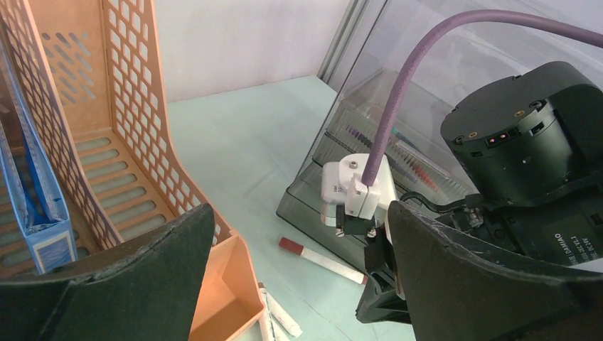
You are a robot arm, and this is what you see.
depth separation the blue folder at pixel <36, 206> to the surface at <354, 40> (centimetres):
55.6
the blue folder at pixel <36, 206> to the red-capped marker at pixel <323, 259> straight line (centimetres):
30.2
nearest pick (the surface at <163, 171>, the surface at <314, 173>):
surface at <163, 171>
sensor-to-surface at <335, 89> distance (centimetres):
79.0
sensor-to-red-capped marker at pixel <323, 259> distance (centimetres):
39.5
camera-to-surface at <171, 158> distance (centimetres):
31.4
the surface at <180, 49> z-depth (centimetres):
46.3
